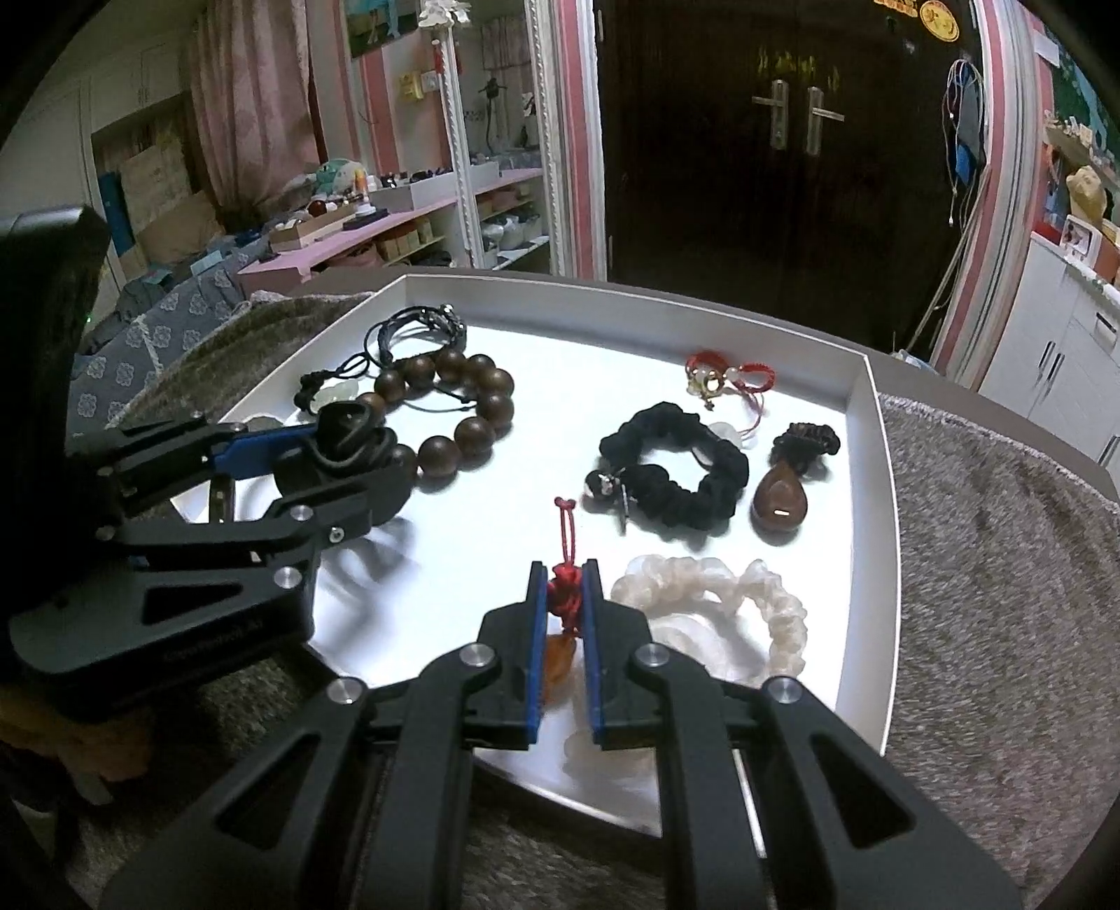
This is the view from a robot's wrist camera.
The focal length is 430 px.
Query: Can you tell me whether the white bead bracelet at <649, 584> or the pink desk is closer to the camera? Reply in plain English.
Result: In the comparison between the white bead bracelet at <649, 584> and the pink desk, the closer to the camera is the white bead bracelet.
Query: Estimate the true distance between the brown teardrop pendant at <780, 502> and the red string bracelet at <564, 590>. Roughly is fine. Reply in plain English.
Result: Straight-line distance, the brown teardrop pendant at <780, 502> to the red string bracelet at <564, 590>: 105mm.
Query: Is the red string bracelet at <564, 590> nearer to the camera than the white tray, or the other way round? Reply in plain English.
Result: In the depth comparison of the white tray and the red string bracelet at <564, 590>, the closer one is the red string bracelet.
